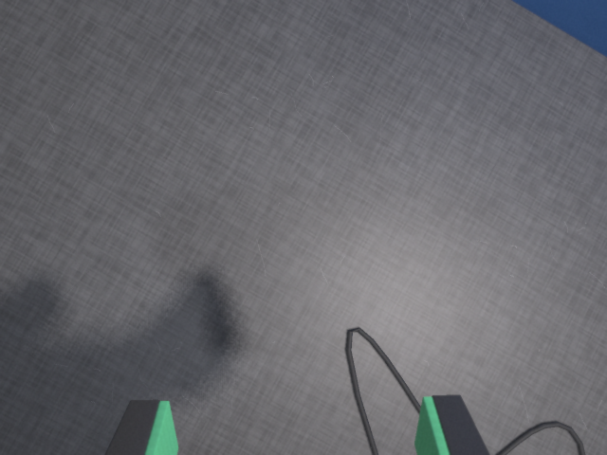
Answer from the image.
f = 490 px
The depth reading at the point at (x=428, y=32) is 328 millimetres.
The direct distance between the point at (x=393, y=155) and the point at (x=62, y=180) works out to 210 millimetres.
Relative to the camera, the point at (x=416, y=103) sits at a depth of 325 millimetres.
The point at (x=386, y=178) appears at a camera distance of 321 millimetres.
